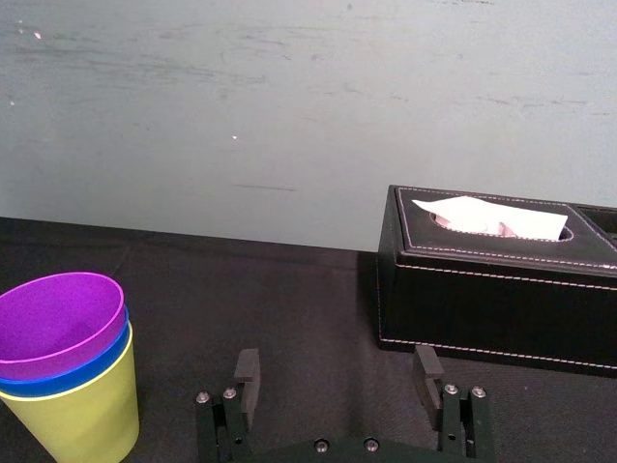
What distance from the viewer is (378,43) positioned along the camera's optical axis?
1.841 ft

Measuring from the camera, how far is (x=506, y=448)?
0.243 metres

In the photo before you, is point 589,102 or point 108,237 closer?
point 108,237

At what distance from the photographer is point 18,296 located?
0.198 meters

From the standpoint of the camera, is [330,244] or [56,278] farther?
[330,244]

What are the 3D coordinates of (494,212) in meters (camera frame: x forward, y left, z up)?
(0.317, -0.156, 0.016)

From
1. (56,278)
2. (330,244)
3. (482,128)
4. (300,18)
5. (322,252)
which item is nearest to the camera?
(56,278)

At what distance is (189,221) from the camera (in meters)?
0.755

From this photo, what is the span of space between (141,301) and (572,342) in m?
0.361

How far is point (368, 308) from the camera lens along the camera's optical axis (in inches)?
14.01

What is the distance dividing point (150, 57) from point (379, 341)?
57.0 cm

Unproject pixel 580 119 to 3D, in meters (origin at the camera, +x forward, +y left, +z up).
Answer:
(0.577, -0.418, 0.172)

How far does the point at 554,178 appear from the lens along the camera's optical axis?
0.626 meters

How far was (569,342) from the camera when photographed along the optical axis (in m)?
0.286

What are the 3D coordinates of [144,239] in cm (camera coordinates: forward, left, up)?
(43.8, 18.8, -0.9)

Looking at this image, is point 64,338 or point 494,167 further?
point 494,167

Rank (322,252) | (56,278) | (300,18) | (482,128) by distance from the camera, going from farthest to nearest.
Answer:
(482,128)
(300,18)
(322,252)
(56,278)

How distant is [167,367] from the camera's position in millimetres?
286

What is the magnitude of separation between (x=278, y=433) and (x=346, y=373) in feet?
0.231

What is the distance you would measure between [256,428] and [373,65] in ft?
1.710

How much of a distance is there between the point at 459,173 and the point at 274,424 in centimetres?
53.1

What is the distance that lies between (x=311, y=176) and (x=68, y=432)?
21.41 inches

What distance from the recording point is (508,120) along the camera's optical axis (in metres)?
0.590
